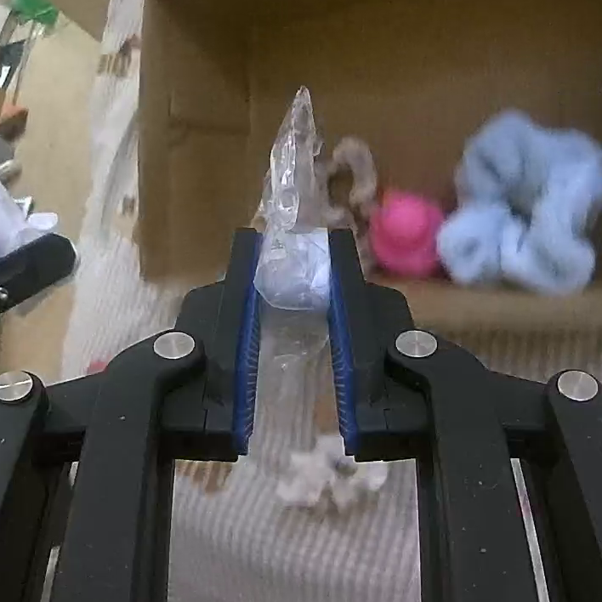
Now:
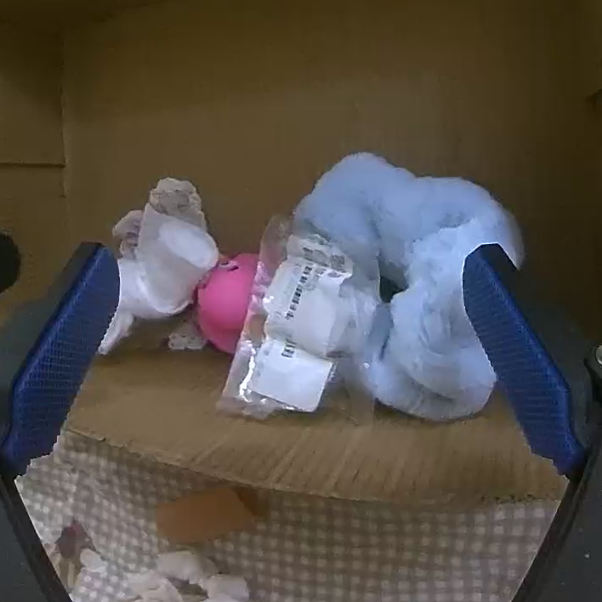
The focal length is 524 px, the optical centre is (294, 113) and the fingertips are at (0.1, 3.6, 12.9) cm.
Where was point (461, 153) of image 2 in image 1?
[572, 121]
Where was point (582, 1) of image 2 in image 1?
out of view
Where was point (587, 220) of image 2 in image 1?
out of view
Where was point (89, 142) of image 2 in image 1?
[270, 113]
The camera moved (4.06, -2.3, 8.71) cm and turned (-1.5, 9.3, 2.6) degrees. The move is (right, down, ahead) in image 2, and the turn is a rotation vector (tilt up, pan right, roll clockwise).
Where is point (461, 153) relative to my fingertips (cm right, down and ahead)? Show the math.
In image 1: (572, 121)
Lens distortion: large, but it has little effect on this depth
Corrected for the turn = (572, 121) rotated by (1.5, -9.3, -2.6) degrees = (471, 97)
Parallax in y = 97 − 153 = -56 px
Pixels from centre = 97 − 113 = -16 px
Depth = (focal length × move down − pixels from centre × move ahead) ÷ parallax = (524 × (-2.3) − (-16) × 8.71) ÷ (-56) = (-1205.2 − (-139.36)) ÷ (-56) = -1065.84 ÷ (-56) = 19.0 cm
Right of the camera ≈ 6.3 cm
Down from the camera ≈ 1.5 cm
Offset = (right, down, depth) − fingertips = (6.3, 1.5, 19.0) − (0.1, 3.6, 12.9) = (6.2, -2.1, 6.1) cm
Would closing now pinch that exact spot? no
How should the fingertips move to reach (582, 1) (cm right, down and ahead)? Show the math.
In image 1: out of view, so can't triangulate
Depth ≈ 15.5 cm
Right of the camera ≈ 9.7 cm
Down from the camera ≈ -3.8 cm
Offset = (right, down, depth) − fingertips = (9.7, -3.8, 15.5) − (0.1, 3.6, 12.9) = (9.6, -7.4, 2.6) cm
Would closing now pinch that exact spot? no
